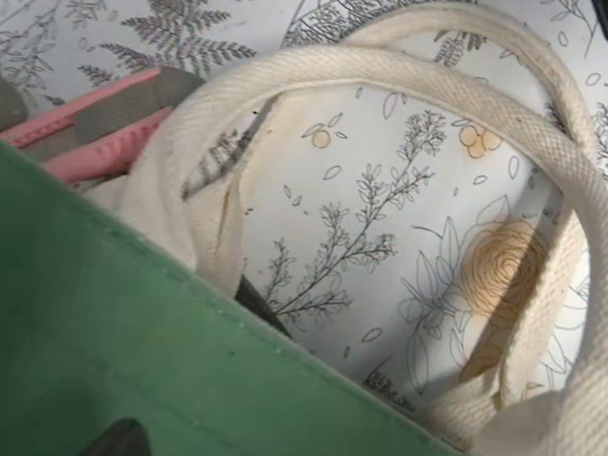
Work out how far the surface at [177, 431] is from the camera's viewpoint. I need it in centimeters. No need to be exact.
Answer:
15 cm
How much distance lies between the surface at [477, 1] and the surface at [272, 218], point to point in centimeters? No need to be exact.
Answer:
12 cm
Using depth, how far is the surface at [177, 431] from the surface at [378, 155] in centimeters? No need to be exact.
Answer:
12 cm
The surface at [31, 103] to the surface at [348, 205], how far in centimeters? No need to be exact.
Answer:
15 cm
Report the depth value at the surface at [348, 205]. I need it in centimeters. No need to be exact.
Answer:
23 cm
